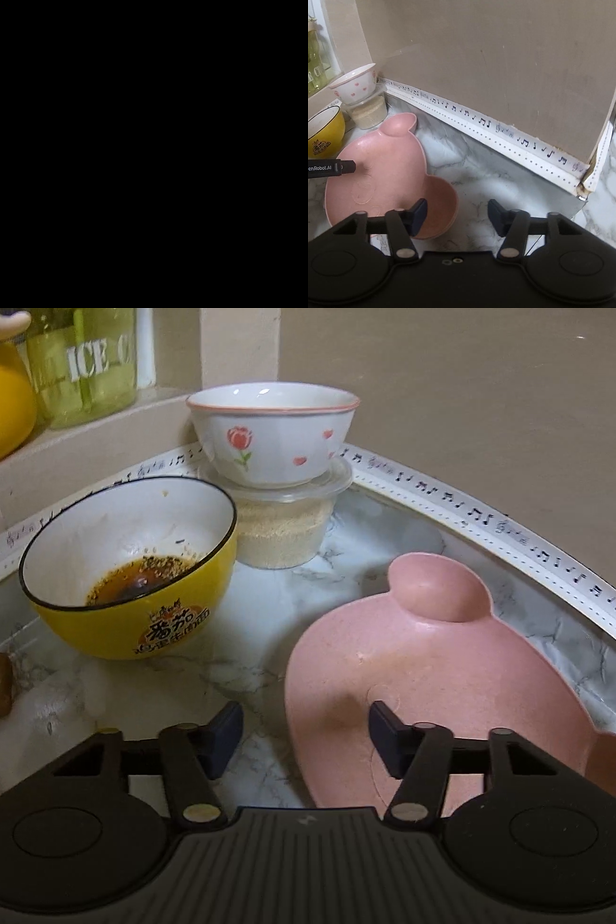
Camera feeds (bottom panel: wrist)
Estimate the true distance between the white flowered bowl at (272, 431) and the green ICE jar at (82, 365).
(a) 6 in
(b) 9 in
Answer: a
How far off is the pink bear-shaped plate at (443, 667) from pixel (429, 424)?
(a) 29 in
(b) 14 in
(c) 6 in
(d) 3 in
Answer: c
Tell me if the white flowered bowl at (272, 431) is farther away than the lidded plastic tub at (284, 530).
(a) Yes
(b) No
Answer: b
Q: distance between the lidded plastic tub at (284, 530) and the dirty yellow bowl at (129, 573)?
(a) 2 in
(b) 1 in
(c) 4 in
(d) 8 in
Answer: c
